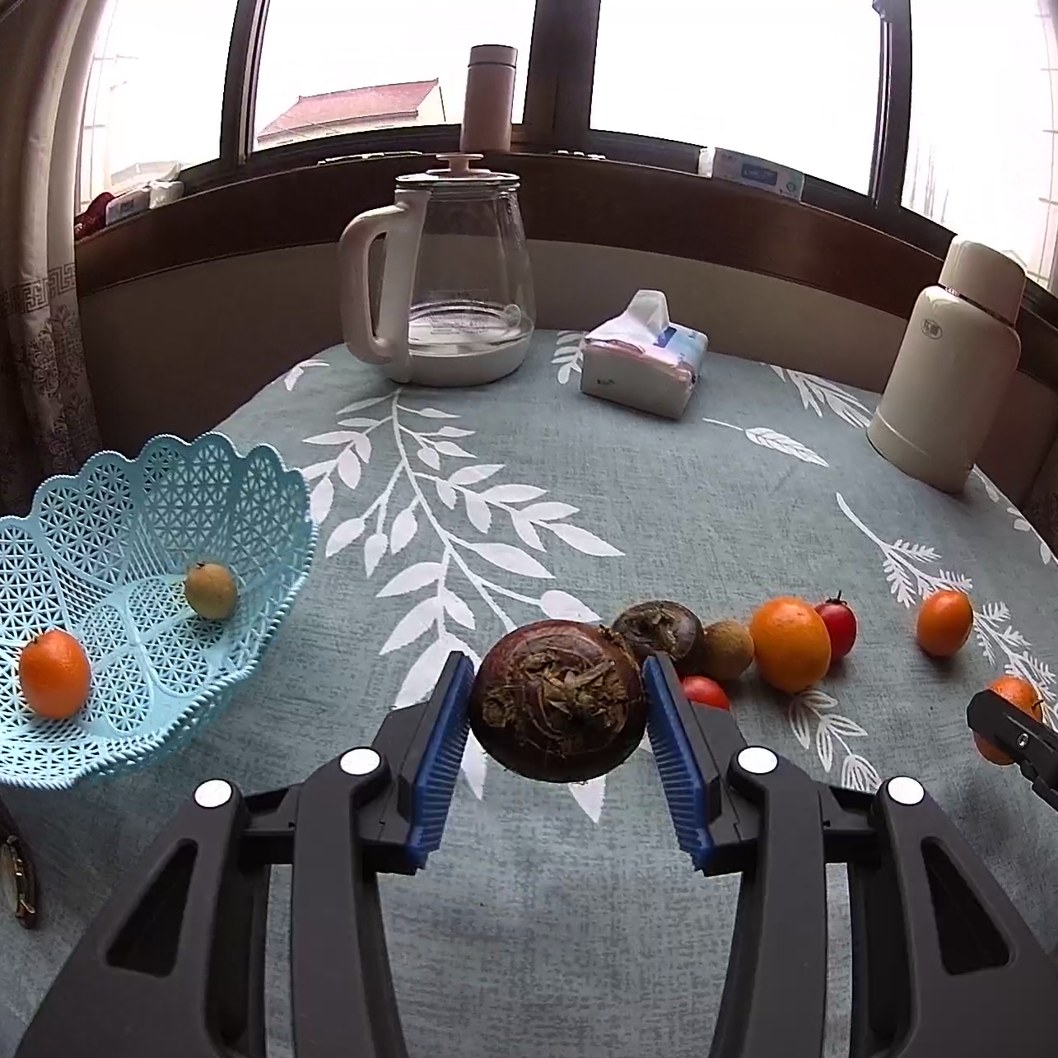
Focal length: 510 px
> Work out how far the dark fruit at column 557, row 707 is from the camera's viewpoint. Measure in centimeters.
About 10.1 cm.
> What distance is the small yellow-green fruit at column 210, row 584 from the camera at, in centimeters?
About 19.4 cm.
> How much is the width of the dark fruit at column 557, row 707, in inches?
About 1.5 in.
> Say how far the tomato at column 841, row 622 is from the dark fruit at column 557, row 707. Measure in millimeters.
About 185 mm.
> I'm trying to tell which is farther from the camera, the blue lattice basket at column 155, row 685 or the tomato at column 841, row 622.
The tomato.
